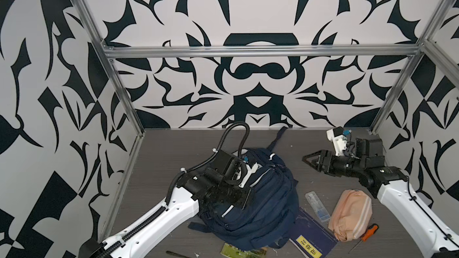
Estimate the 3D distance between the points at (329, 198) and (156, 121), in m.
0.897
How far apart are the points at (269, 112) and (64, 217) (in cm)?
91.0
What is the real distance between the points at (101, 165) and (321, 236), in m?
0.876
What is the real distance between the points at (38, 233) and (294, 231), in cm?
77.5
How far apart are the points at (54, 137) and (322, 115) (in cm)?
108.5
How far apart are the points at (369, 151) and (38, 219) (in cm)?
89.9
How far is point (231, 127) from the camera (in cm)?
60.0
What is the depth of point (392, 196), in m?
0.544
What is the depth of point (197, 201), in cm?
52.1
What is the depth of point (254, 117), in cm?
124.3
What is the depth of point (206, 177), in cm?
59.9
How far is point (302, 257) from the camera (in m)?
0.848
